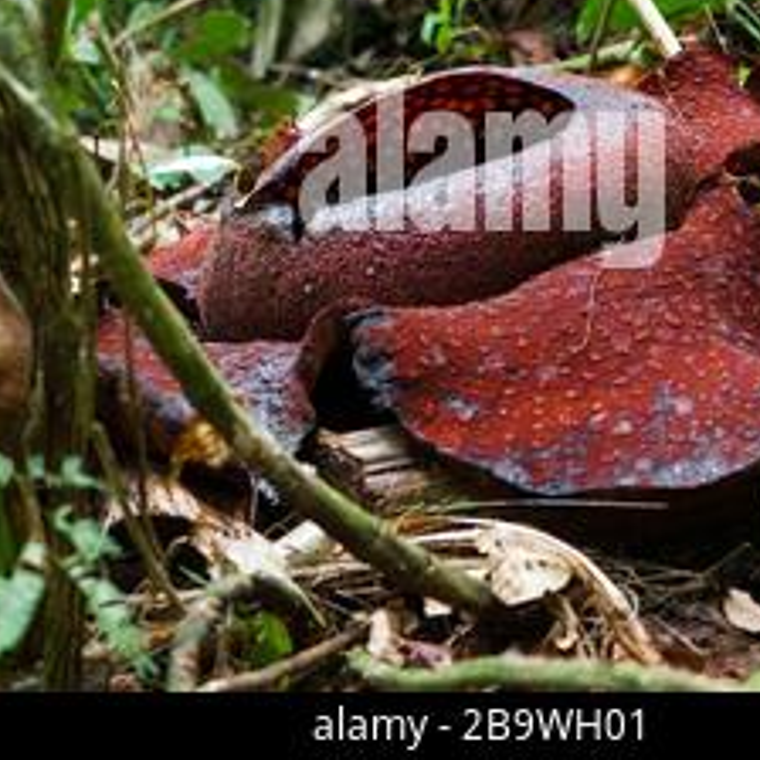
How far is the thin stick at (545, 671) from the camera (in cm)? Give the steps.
Opposite edges: (363, 681), (738, 683)
Real span ~ 35.7 cm
Span in pixels = sqrt((738 - 363)**2 + (683 - 681)**2) = 375 px
Focal length ~ 1820 px
Depth = focal length * real span / span in pixels = 1820 * 35.7 / 375 = 173.3 cm
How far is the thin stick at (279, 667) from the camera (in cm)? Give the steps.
Opposite edges: (196, 690), (366, 623)
Real span ~ 19.5 cm
Span in pixels = sqrt((366 - 196)**2 + (690 - 623)**2) = 183 px
Depth = focal length * real span / span in pixels = 1820 * 19.5 / 183 = 193.9 cm
